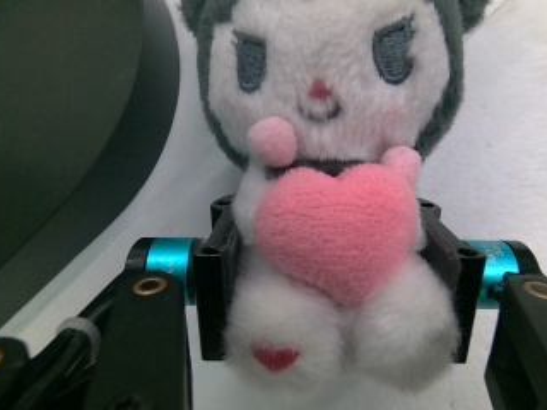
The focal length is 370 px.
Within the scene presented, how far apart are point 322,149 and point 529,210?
0.300ft

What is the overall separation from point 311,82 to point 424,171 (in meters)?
0.077

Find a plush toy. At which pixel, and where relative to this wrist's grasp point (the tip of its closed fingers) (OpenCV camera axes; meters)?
(325,128), offset (-0.004, -0.021, -0.045)

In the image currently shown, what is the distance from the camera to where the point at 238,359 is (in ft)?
0.243

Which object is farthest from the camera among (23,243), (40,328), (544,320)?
(40,328)

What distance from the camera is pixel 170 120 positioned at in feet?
0.463

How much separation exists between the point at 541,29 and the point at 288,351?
0.140 meters

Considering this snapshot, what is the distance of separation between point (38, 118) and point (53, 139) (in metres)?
0.012

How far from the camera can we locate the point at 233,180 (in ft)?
0.452

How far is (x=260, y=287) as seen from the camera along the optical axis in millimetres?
72

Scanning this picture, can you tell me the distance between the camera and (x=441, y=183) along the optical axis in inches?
4.94

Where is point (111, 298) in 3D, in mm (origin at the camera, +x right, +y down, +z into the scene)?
(-31, 18, 72)

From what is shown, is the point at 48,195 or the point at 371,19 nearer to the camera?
the point at 371,19

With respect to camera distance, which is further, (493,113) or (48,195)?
(48,195)

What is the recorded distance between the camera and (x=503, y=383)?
0.227 ft

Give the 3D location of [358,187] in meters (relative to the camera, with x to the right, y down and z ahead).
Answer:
(0.015, -0.003, 0.066)

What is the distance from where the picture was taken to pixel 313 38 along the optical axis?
64mm

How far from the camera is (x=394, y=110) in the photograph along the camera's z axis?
0.067 meters
